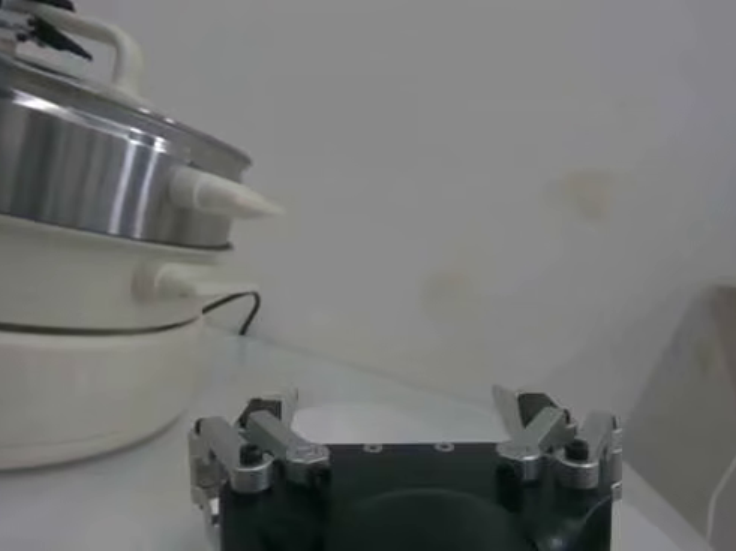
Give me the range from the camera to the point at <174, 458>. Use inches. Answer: Approx. 13.7 inches
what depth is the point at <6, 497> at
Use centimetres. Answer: Approx. 27.2 centimetres
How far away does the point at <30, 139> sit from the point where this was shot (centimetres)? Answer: Approx. 24.8 centimetres
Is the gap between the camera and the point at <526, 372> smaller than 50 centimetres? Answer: No
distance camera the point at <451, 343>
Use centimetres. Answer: Approx. 69.0 centimetres
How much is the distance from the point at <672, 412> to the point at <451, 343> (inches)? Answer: Approx. 12.4 inches
